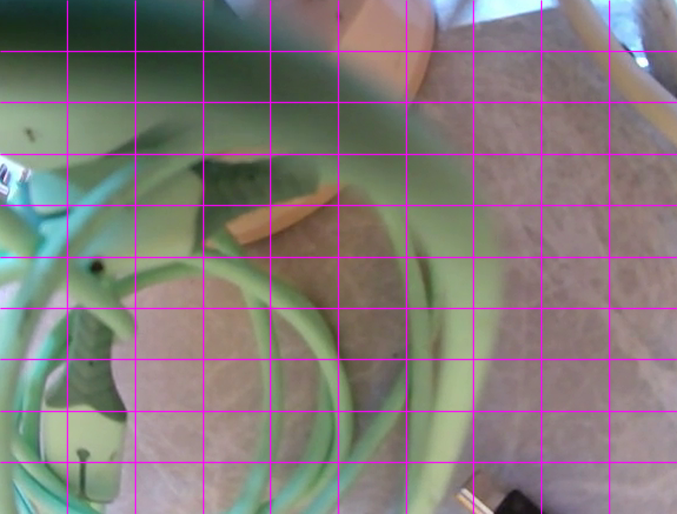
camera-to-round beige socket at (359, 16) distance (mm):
74
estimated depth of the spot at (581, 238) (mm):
74
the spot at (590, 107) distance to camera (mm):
78
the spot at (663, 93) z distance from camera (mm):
65
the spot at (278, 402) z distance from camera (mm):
88
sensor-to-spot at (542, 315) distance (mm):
73
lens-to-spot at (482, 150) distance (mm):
85
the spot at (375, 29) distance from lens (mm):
78
